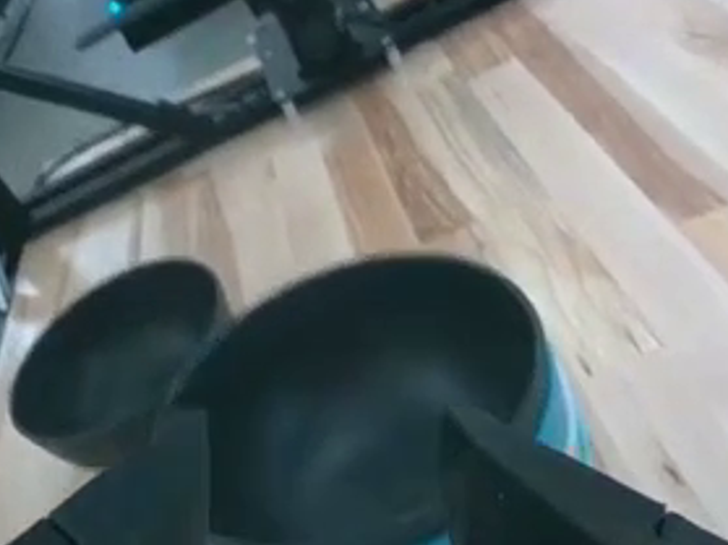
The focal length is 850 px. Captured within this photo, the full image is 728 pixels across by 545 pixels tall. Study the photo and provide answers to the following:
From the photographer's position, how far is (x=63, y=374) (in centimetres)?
53.1

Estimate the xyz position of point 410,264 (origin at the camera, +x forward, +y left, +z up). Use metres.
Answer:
(0.356, -0.018, 0.003)

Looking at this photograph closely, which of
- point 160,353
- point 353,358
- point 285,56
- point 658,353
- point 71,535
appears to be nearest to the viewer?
point 71,535

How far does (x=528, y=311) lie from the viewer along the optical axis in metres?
0.305

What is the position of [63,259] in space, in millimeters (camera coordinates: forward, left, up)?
(777, 286, 12)

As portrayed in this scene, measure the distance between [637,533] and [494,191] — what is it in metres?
0.525

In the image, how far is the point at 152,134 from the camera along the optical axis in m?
0.847

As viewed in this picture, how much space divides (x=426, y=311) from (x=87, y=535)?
0.294 metres

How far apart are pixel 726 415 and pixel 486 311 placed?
14.0 cm

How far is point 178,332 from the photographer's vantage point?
1.794ft

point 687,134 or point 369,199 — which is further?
point 369,199

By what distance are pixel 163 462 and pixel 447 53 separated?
0.727 meters

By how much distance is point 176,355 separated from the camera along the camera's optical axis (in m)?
0.544

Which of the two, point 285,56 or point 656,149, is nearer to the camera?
point 656,149

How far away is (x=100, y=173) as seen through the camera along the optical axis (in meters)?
0.854

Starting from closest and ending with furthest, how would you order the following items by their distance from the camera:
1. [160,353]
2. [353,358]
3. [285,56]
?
[353,358] < [160,353] < [285,56]

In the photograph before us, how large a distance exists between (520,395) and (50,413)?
1.050ft

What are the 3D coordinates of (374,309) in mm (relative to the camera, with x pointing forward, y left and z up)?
(367, -3, -16)

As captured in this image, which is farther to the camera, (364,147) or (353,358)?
(364,147)

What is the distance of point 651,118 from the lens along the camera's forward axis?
1.921 feet

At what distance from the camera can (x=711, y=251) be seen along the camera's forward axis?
1.564 feet

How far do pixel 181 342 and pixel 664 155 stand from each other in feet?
1.063

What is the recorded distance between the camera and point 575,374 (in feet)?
1.470
